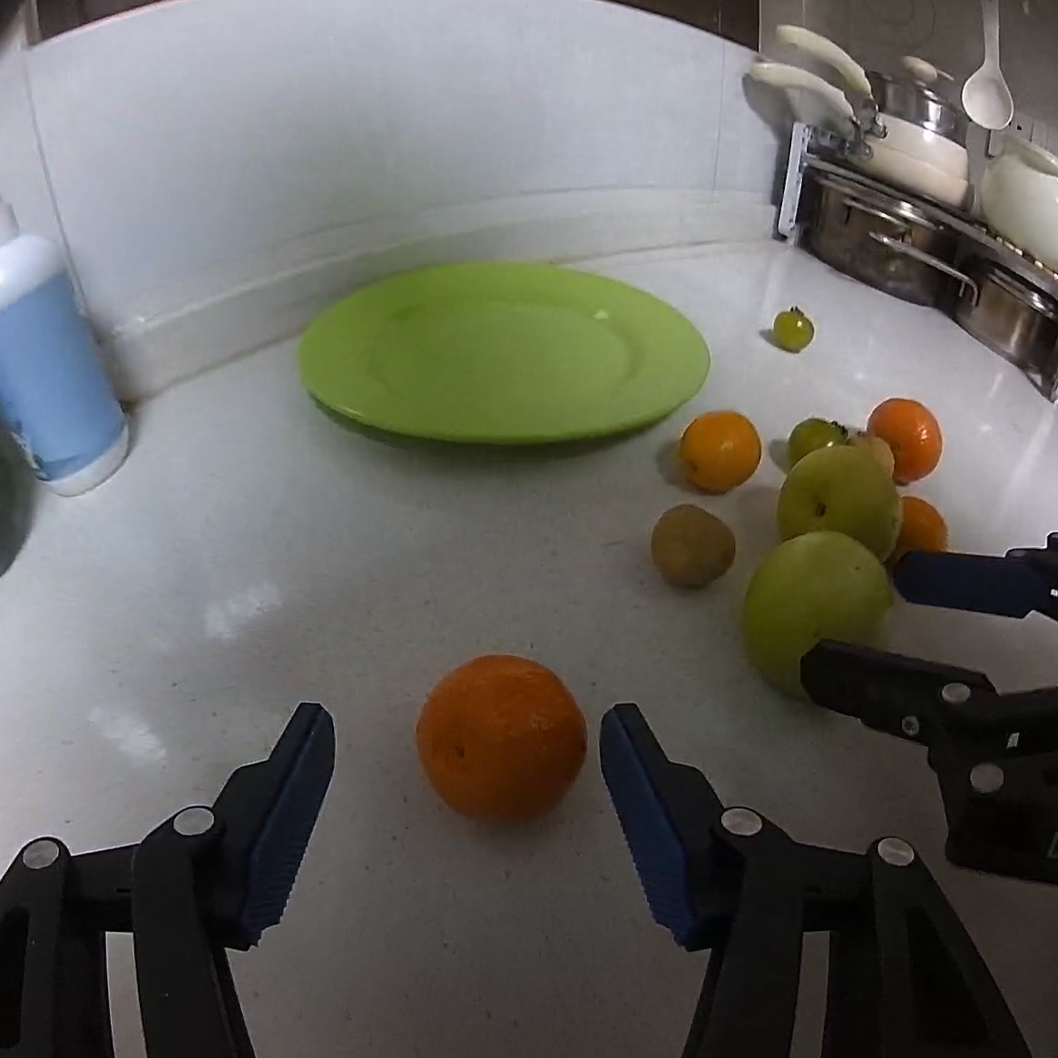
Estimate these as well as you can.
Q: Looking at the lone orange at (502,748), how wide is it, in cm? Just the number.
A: 3.9
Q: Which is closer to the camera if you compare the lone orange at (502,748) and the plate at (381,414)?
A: lone orange
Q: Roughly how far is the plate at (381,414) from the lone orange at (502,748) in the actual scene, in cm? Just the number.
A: 15.5
